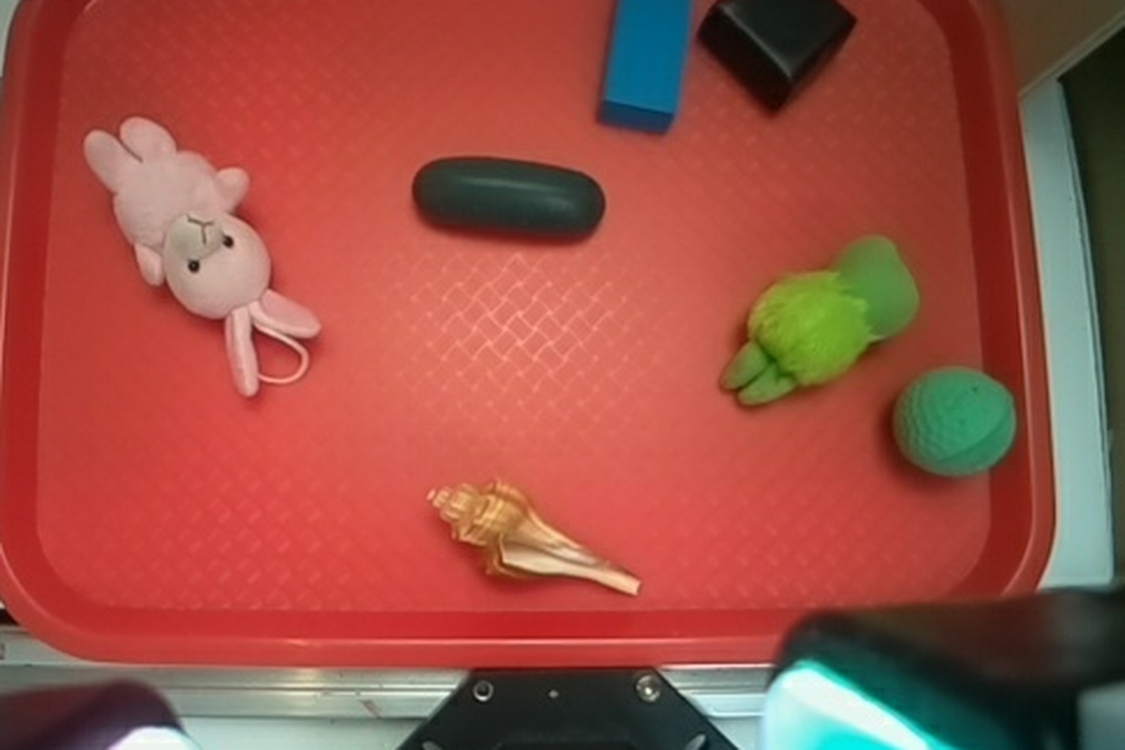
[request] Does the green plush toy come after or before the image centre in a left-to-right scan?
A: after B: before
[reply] A
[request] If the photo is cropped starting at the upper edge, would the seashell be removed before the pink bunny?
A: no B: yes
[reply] A
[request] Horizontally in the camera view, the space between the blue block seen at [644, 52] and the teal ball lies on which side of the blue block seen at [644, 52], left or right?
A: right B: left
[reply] A
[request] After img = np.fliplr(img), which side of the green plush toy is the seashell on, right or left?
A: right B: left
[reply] A
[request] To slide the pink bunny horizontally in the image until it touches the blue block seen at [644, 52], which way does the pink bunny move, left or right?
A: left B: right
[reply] B
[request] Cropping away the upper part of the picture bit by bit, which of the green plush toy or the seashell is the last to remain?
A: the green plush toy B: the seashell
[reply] B
